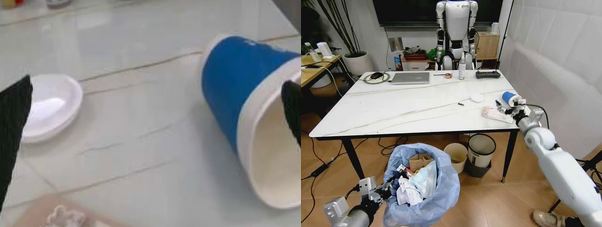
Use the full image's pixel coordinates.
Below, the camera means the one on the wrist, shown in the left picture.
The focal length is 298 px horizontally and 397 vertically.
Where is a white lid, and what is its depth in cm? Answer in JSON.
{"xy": [48, 104], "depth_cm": 33.8}
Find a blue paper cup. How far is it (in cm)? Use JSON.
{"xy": [265, 100], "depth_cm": 20.6}
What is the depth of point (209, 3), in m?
0.53
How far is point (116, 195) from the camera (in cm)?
25.2
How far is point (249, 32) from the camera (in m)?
0.43
